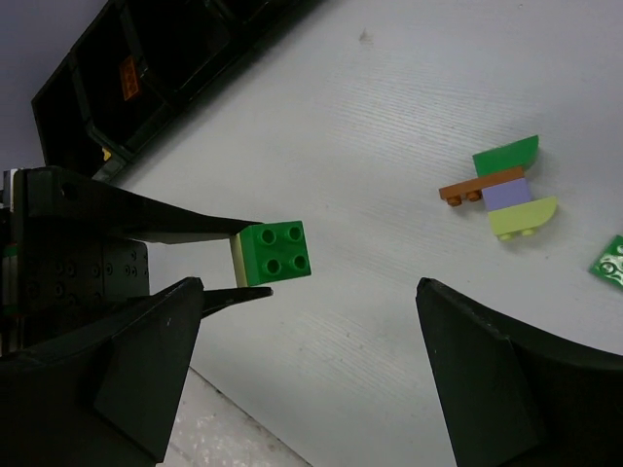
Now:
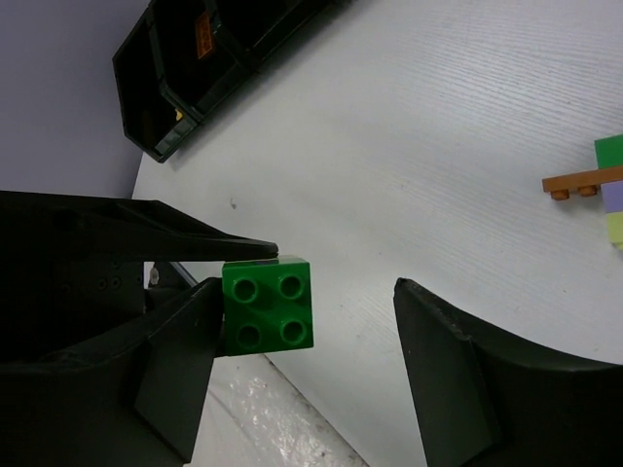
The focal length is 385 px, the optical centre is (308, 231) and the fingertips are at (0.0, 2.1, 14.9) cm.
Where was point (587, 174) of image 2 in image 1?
[471, 182]
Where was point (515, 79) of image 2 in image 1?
[410, 110]
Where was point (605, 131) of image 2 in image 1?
[480, 148]
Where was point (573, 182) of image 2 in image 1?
[462, 189]
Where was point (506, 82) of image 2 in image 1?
[403, 112]
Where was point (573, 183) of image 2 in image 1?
[462, 190]
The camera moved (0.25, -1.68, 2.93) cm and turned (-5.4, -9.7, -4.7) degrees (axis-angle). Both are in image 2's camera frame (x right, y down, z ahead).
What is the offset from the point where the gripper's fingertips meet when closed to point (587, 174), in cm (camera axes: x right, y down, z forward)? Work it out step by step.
Match in image 1: (471, 182)
Lens distortion: small, but the shift is too small to rely on once the turn is undone
Estimated depth: about 24.4 cm
Right of the camera: about 18.0 cm
Down from the camera: about -3.7 cm
Offset = (right, down, depth) - fingertips = (18.0, -3.7, 24.4) - (0.0, 2.1, 14.9) = (18.0, -5.8, 9.5) cm
Between the fingers? no
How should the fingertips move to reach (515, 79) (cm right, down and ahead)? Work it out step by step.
Match in image 1: (410, 110)
Lens distortion: small, but the shift is too small to rely on once the turn is undone
Estimated depth: about 30.0 cm
Right of the camera: about 16.4 cm
Down from the camera: about -12.1 cm
Offset = (right, down, depth) - fingertips = (16.4, -12.1, 30.0) - (0.0, 2.1, 14.9) = (16.4, -14.2, 15.1) cm
Between the fingers? no
